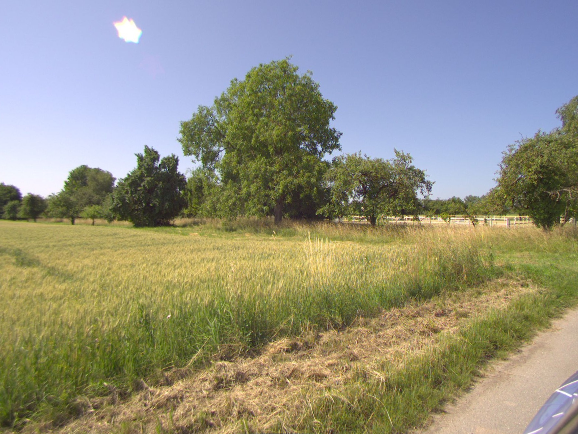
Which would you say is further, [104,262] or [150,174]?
[150,174]

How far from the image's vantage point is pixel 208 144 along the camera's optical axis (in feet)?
104

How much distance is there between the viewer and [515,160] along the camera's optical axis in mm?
18232

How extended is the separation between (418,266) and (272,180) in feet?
87.9

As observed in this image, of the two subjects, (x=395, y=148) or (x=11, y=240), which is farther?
(x=395, y=148)

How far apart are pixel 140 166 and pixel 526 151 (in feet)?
100

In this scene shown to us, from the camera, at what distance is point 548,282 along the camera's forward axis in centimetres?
703

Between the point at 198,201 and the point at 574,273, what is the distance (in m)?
41.1

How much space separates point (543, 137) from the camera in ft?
59.9

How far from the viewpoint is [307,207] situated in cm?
3693

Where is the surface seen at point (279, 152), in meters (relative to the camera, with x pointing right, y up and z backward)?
(-0.88, 5.58, -32.20)

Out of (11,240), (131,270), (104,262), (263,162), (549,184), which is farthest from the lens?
(263,162)

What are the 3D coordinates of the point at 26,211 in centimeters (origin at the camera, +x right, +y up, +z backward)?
(-5831, 123, -7810)

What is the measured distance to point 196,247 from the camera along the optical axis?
416 inches

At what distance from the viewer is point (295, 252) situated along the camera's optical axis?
31.0ft

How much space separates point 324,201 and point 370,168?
26.9 ft

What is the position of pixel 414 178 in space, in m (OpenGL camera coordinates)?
(8.32, 2.48, -24.15)

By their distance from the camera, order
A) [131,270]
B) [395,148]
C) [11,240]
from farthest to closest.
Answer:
[395,148] > [11,240] > [131,270]

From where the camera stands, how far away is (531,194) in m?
19.6

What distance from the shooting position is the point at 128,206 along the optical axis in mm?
32973

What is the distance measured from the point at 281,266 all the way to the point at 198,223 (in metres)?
27.8

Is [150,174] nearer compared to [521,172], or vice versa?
[521,172]

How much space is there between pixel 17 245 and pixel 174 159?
2335 centimetres
